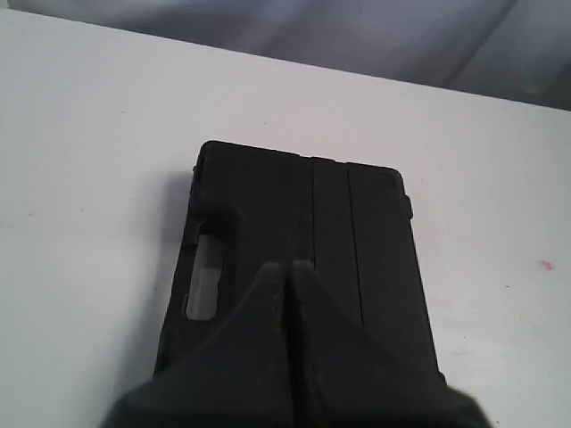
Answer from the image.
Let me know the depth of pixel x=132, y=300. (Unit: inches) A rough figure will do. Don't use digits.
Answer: fifteen inches
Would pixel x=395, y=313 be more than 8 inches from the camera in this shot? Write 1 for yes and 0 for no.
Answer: 1
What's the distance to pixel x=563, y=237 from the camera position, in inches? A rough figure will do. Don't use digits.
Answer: twenty-one inches
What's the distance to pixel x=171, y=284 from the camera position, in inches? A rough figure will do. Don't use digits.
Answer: sixteen inches
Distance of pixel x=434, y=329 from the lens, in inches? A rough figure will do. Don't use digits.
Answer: seventeen inches
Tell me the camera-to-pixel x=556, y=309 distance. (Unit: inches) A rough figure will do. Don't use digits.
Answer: nineteen inches
